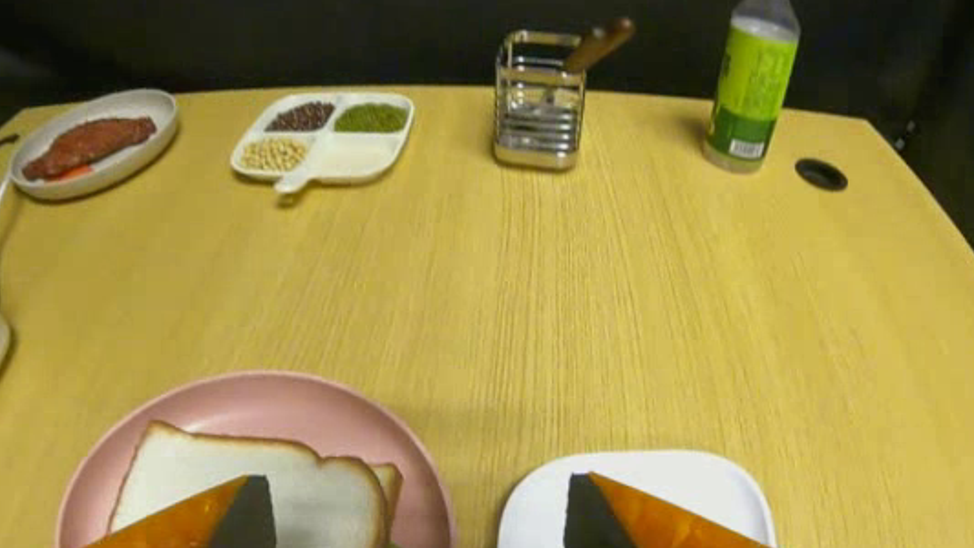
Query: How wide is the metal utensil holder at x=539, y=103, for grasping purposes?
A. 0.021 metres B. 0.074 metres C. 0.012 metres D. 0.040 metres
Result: B. 0.074 metres
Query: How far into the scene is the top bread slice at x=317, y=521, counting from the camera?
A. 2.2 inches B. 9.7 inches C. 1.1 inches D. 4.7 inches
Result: B. 9.7 inches
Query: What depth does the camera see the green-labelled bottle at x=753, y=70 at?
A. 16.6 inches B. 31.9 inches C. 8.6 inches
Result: A. 16.6 inches
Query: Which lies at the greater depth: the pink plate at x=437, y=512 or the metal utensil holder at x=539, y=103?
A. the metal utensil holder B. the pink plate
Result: A. the metal utensil holder
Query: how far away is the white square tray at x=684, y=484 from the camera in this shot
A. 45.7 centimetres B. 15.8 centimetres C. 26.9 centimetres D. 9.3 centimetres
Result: C. 26.9 centimetres
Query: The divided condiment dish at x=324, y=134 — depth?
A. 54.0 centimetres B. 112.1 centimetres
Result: A. 54.0 centimetres
